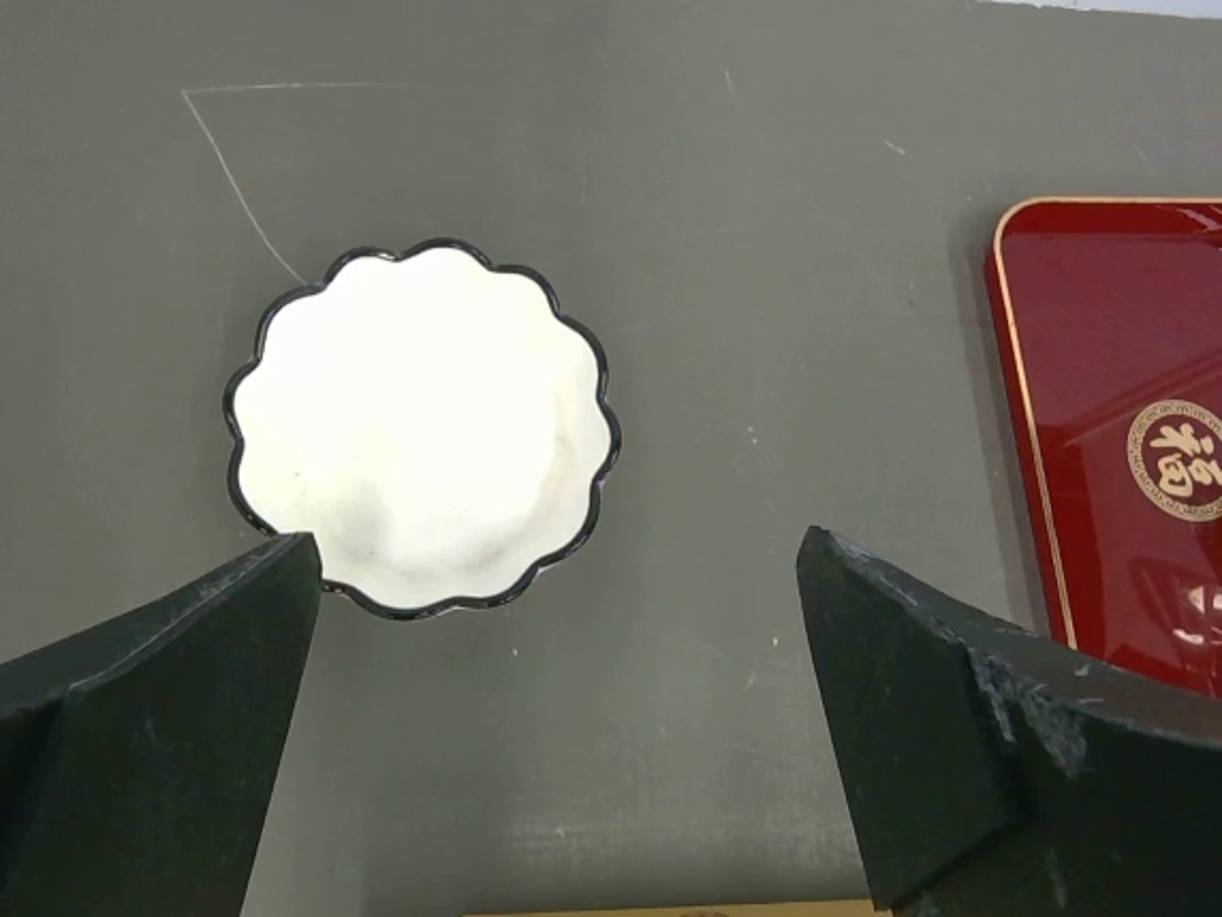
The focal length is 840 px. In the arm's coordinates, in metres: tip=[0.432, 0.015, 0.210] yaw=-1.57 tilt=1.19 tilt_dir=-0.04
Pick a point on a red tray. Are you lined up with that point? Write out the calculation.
Red tray: at (1105, 285)
Going straight down, the gripper lands at: (514, 642)
Error right in the picture ≈ 0.275 m
Error up in the picture ≈ 0.166 m
Picture right, in the arm's axes = (cos(yaw), sin(yaw)) = (cos(-1.57), sin(-1.57)) = (0.001, -1.000)
Picture up, in the arm's axes = (-sin(yaw), cos(yaw)) = (1.000, 0.001)
Move = error right * picture right + error up * picture up = 0.275 * (0.001, -1.000) + 0.166 * (1.000, 0.001) = (0.166, -0.275) m
Target = tip + move = (0.432, 0.015) + (0.166, -0.275) = (0.598, -0.260) m
Length of the move = sqrt(0.166^2 + (-0.275)^2) = 0.321 m
Lined up (within 0.02 m)? 0.321 >= 0.02, so no
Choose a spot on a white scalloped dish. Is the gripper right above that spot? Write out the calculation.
White scalloped dish: at (421, 422)
Going straight down, the gripper lands at: (514, 642)
Error right in the picture ≈ -0.038 m
Error up in the picture ≈ 0.083 m
Picture right, in the arm's axes = (cos(yaw), sin(yaw)) = (cos(-1.57), sin(-1.57)) = (0.001, -1.000)
Picture up, in the arm's axes = (-sin(yaw), cos(yaw)) = (1.000, 0.001)
Move = error right * picture right + error up * picture up = -0.038 * (0.001, -1.000) + 0.083 * (1.000, 0.001) = (0.083, 0.038) m
Target = tip + move = (0.432, 0.015) + (0.083, 0.038) = (0.515, 0.053) m
Length of the move = sqrt(0.083^2 + 0.038^2) = 0.091 m
Lined up (within 0.02 m)? 0.091 >= 0.02, so no
